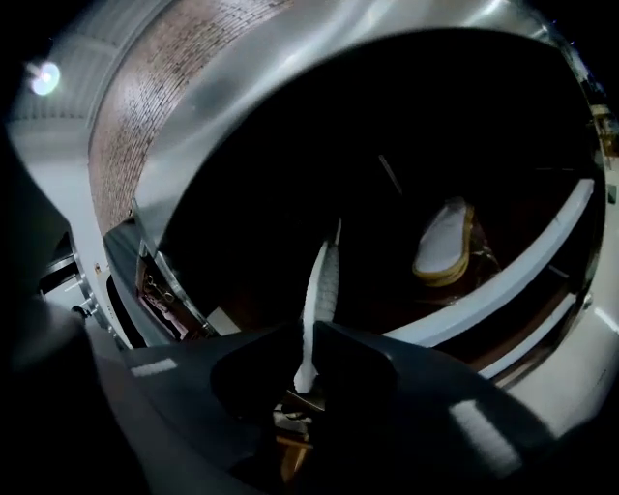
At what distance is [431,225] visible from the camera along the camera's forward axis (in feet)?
0.628

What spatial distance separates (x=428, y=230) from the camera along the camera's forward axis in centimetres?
19.1

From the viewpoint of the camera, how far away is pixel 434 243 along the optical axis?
0.166 metres
